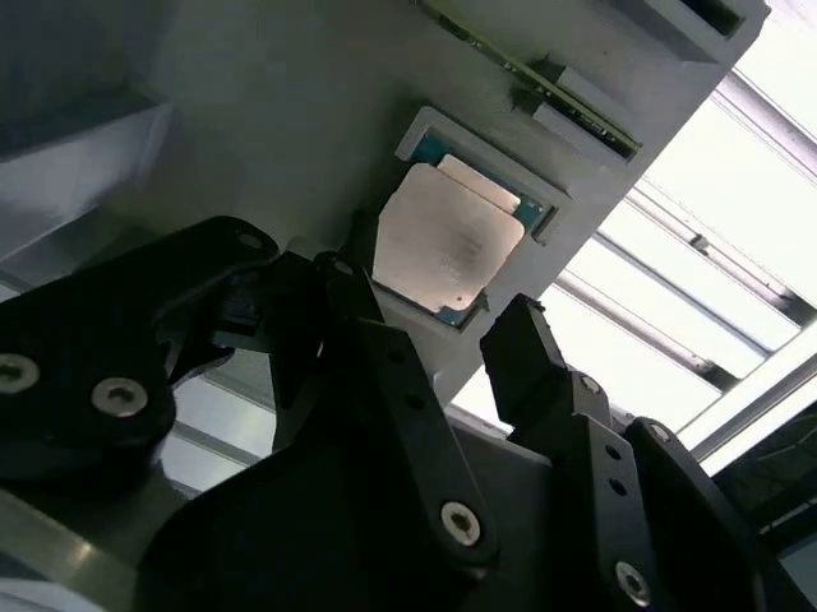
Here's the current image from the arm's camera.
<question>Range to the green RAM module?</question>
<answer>13.5cm</answer>
